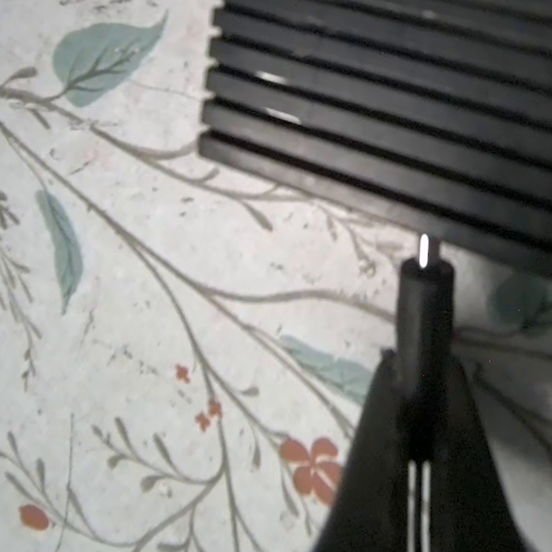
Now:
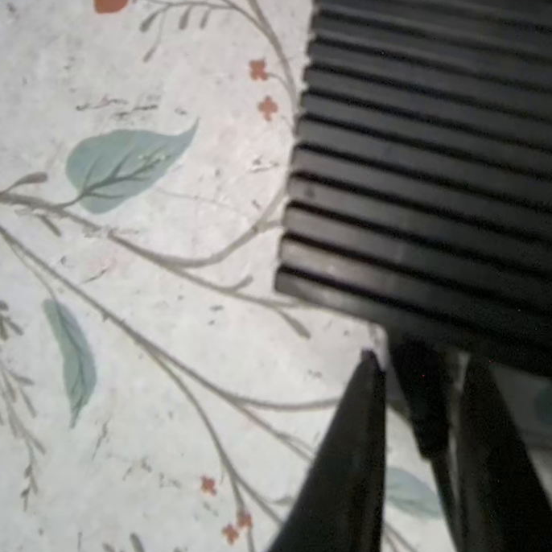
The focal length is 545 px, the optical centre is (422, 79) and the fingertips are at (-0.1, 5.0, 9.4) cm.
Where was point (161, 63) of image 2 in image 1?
out of view
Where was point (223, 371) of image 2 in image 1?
[193, 262]
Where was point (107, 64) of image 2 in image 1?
out of view
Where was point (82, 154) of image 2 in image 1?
[66, 48]
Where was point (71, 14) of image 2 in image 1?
out of view
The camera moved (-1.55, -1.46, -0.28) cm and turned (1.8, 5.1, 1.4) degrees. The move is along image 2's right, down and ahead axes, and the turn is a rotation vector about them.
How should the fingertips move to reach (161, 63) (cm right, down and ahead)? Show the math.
Same point in image 1: out of view, so can't triangulate
Depth by eye ≈ 10.1 cm
Right of the camera = (x - centre x) × depth / focal length = (161 - 422) × 10.1 / 545 = -4.8 cm
Down from the camera = (y - centre y) × depth / focal length = (63 - 79) × 10.1 / 545 = -0.3 cm
From the fingertips = (right, down, depth) - fingertips = (-4.8, -0.3, 10.1) - (-0.1, 5.0, 9.4) = (-4.7, -5.3, 0.7) cm
Is that point where the fingertips would close? no
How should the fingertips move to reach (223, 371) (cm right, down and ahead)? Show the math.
Same point in image 1: (193, 262)
Lens distortion: small
Corrected for the turn = (193, 262) rotated by (-1.8, -5.1, -1.4) degrees = (136, 296)
Disparity in x = 136 - 223 = -87 px
Pixels from centre = 136 - 422 = -286 px
Depth = (focal length × move right - pixels from centre × move ahead) / disparity = (545 × (-1.55) - (-286) × (-0.28)) / (-87) = (-844.75 - 80.08) / (-87) = -924.83 / (-87) = 10.6 cm
Right of the camera ≈ -3.9 cm
Down from the camera ≈ 5.3 cm
From the fingertips = (right, down, depth) - fingertips = (-3.9, 5.3, 10.6) - (-0.1, 5.0, 9.4) = (-3.8, 0.3, 1.2) cm
Is that point where the fingertips would close? maybe
